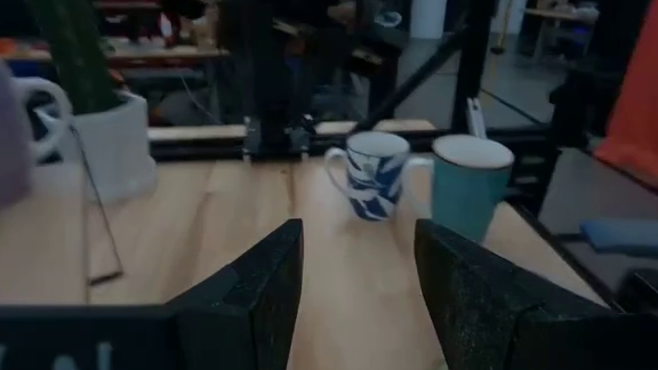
[request] If this photo were mirrored side-to-side, on which side of centre would the handle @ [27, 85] be: right or left?
(A) right
(B) left
[reply] A
[request] If the gripper moves left in the camera's view, relative to the green mug is it heading toward it or away from it?
(A) away from it
(B) toward it
[reply] A
[request] To set a cup at the far right of the pair in the image, next to which object should it go, the green mug or the handle?
(A) the handle
(B) the green mug
[reply] B
